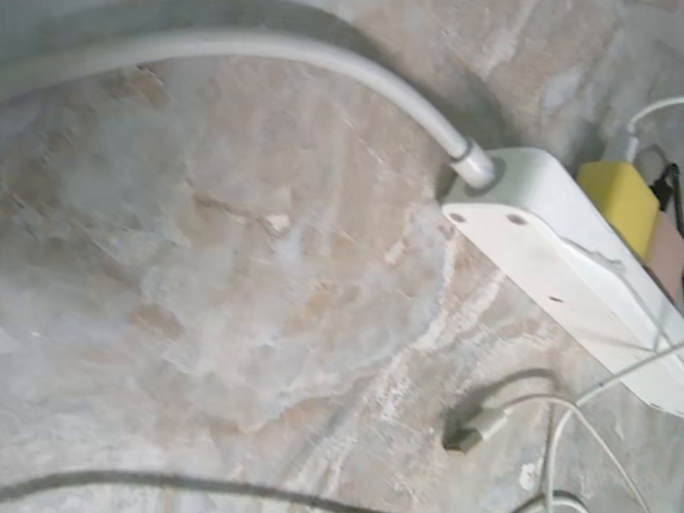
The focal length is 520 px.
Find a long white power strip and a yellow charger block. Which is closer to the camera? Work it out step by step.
Long white power strip: pixel (529, 221), depth ≈ 18.8 cm
Yellow charger block: pixel (610, 182), depth ≈ 24.2 cm
Depths: 18.8 < 24.2
Closer: long white power strip
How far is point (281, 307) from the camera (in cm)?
18.0
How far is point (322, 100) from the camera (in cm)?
18.3
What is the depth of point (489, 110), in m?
0.23
